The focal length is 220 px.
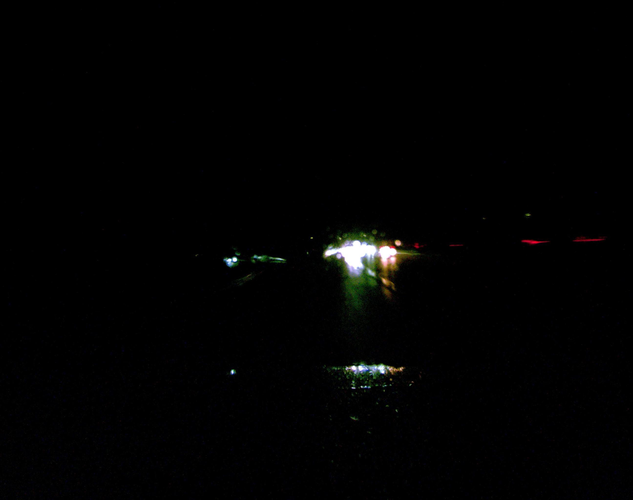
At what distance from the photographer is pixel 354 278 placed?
40.4ft

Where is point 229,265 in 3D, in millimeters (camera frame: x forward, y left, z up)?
(38231, 15207, -2277)

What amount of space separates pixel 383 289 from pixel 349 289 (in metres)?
1.36

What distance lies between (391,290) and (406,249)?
41941 mm

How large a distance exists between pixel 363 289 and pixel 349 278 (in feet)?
11.0

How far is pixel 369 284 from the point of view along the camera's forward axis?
1008 cm

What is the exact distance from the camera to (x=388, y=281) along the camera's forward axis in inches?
420

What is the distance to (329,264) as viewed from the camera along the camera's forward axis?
79.2ft

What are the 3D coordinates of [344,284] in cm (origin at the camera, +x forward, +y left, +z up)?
(1046, -127, -151)

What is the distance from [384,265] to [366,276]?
319 inches

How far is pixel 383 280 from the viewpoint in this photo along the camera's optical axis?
1098 centimetres

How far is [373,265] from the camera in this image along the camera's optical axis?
20149 millimetres

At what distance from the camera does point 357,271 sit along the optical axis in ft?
52.1

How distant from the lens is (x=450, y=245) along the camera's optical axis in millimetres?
31239

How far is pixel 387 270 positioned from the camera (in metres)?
15.4

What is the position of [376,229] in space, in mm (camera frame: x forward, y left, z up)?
(2948, -777, 311)

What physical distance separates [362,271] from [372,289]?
6.31m
